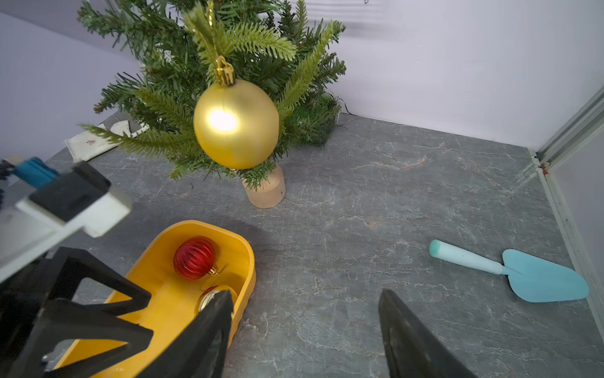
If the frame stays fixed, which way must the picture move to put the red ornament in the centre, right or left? Right
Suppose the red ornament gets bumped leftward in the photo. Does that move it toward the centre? No
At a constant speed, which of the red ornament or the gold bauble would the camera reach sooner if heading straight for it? The gold bauble
